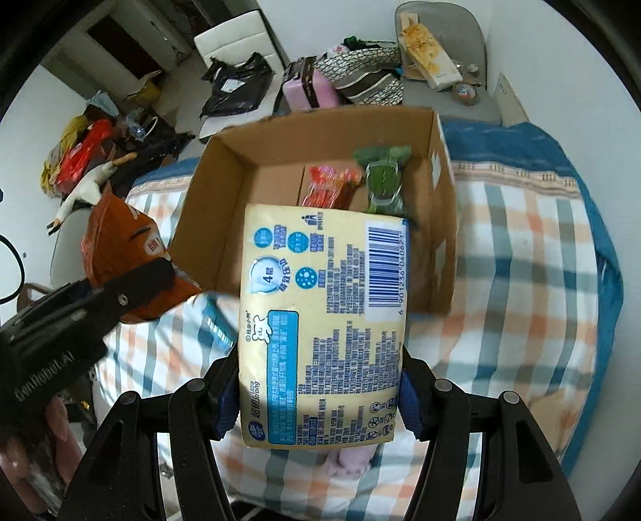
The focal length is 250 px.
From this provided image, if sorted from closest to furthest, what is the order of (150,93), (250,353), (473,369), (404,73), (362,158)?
(250,353), (473,369), (362,158), (404,73), (150,93)

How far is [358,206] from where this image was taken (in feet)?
1.238

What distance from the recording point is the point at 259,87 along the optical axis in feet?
3.295

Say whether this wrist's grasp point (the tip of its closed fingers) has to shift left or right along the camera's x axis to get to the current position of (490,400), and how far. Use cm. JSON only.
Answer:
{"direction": "right", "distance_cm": 6.2}

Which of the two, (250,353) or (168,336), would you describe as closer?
(250,353)

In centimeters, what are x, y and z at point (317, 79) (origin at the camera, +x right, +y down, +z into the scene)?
(-1.3, -88.5, 89.1)

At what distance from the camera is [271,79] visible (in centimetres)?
105.2

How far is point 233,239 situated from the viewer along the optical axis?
405 mm

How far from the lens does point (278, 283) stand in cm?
8.6

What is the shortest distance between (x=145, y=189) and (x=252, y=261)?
719 millimetres

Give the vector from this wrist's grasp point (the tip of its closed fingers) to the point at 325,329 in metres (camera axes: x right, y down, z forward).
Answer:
(0.001, -0.015, -0.043)

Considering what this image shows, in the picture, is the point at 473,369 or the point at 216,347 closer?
the point at 473,369

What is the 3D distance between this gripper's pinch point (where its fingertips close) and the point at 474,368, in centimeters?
29.1

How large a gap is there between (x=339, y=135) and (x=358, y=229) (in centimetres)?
33.5

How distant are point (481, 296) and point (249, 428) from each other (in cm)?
34.0

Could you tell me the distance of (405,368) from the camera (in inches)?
3.56

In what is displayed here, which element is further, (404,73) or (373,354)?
(404,73)

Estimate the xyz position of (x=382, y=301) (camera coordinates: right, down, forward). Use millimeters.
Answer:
(23, 12, 90)

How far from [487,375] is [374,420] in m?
0.308

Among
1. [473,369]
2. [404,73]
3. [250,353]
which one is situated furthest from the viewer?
[404,73]

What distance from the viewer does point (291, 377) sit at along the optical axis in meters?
0.084

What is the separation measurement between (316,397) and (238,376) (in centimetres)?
3.1

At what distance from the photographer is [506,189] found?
12.14 inches

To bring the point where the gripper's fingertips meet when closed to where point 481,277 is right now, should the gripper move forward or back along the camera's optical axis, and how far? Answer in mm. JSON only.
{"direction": "forward", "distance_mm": 174}

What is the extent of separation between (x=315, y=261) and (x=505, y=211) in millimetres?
379

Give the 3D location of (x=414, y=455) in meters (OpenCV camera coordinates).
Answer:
(0.142, 0.277, 0.274)

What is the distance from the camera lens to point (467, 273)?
1.017ft
